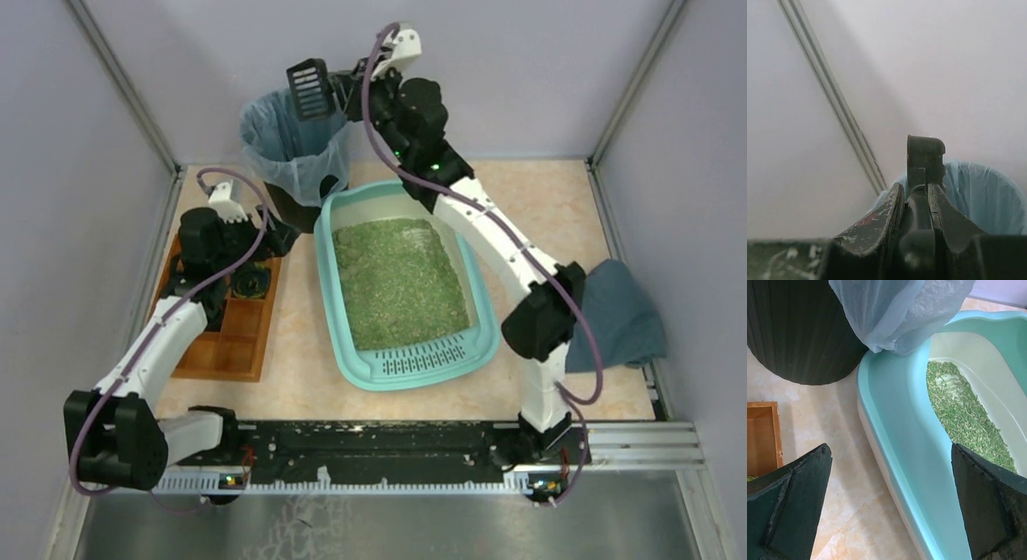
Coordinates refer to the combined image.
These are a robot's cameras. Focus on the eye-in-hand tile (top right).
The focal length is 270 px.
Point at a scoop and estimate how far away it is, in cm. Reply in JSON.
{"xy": [925, 153], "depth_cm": 18.3}
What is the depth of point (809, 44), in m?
0.61
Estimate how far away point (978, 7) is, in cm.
36.3
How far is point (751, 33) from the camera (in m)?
0.53
